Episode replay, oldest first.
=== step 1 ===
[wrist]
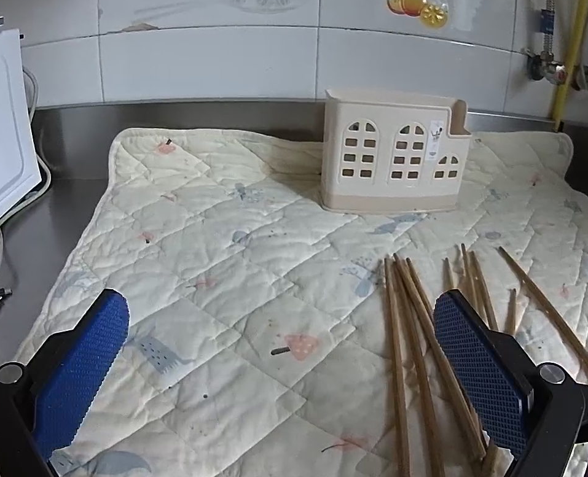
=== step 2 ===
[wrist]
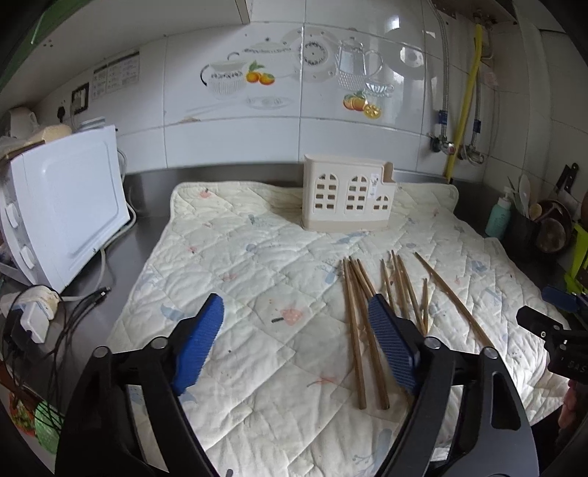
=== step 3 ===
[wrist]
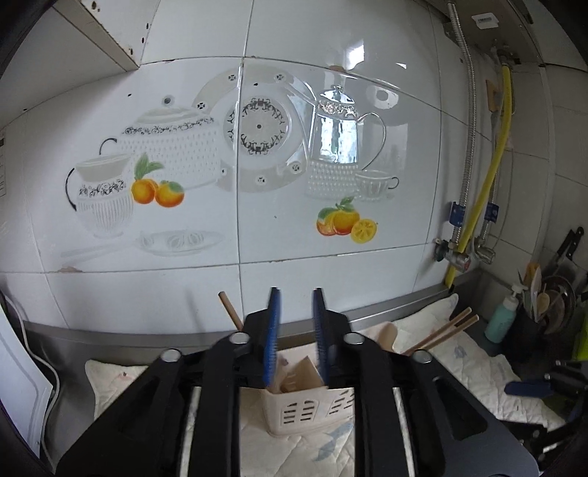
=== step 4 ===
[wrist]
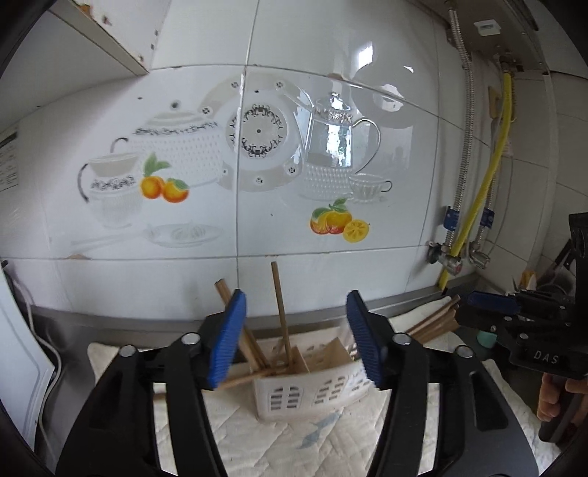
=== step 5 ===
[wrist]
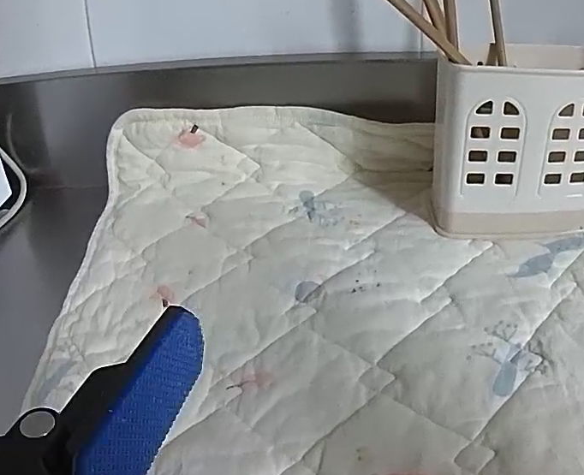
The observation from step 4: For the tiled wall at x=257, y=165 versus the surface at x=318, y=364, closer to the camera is the tiled wall at x=257, y=165.
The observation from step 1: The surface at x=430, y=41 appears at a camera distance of 49.0cm.
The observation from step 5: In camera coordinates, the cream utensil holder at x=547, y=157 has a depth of 35.7cm.
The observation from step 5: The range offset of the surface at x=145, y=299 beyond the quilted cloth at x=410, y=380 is 8.2cm.
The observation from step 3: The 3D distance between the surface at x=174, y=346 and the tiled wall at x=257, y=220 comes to 21.6cm.
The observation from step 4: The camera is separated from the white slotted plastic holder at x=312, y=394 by 24.3cm.
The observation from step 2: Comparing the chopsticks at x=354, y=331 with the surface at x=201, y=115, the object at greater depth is the surface at x=201, y=115.
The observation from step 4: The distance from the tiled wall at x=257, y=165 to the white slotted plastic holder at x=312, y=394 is 30.2cm.
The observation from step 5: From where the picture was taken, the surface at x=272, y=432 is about 28.0cm away.
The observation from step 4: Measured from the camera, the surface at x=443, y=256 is 38.2cm away.
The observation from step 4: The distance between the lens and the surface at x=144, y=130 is 20.4cm.
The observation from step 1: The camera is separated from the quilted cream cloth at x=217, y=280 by 35.2cm.
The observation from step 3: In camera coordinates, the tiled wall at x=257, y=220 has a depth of 26.5cm.
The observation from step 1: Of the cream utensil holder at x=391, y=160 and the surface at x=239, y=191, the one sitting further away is the surface at x=239, y=191.
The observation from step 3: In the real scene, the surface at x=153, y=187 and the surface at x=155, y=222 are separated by 3.9cm, point to point.
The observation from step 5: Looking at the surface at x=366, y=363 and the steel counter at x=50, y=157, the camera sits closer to the surface at x=366, y=363.
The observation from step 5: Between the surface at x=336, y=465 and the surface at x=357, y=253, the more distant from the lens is the surface at x=357, y=253.
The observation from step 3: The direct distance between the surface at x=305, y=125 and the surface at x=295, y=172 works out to 5.8cm.
